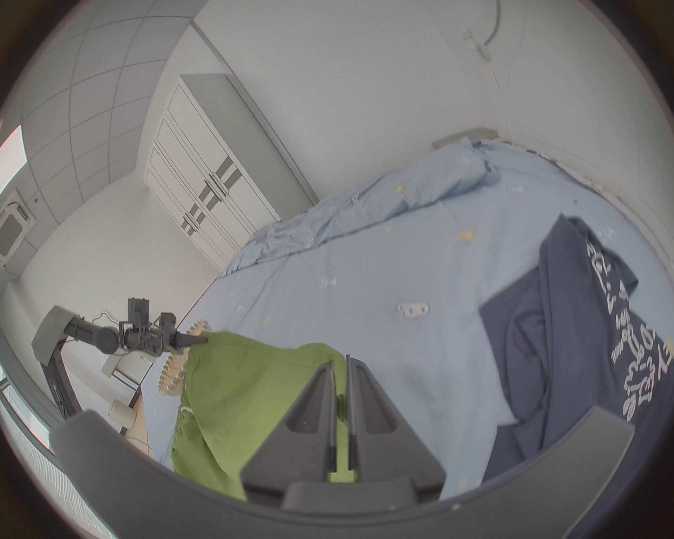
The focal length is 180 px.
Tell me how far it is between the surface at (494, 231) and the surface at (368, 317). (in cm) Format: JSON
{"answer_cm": 29.7}
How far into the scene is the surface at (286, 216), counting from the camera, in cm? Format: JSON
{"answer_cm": 142.3}
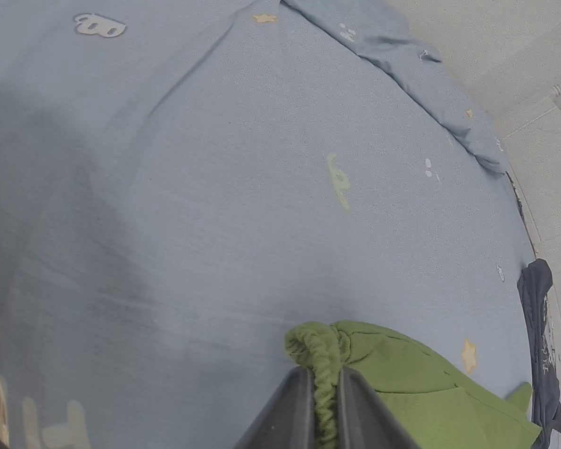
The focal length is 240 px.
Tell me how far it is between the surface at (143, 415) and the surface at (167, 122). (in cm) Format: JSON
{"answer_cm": 15.1}
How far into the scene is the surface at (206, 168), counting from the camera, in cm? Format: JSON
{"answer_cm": 14.1}
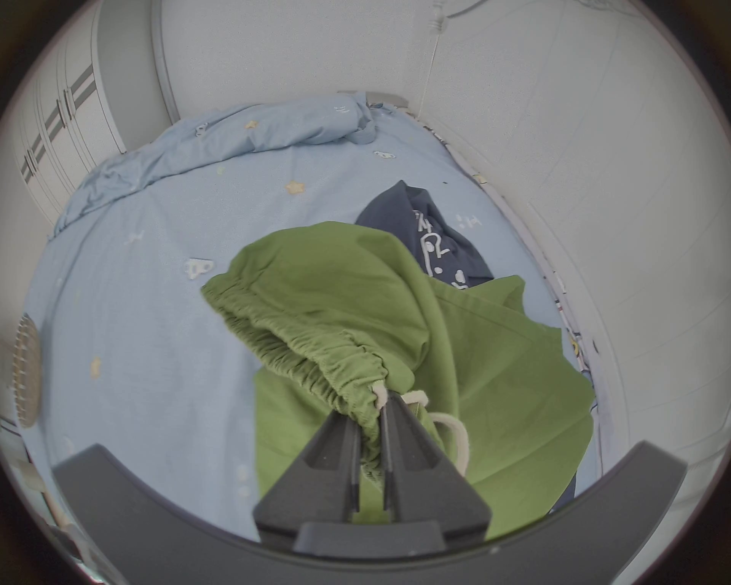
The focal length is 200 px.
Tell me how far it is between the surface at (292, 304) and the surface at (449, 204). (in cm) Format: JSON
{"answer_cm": 32.4}
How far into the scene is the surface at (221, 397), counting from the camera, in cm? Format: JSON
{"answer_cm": 14.7}
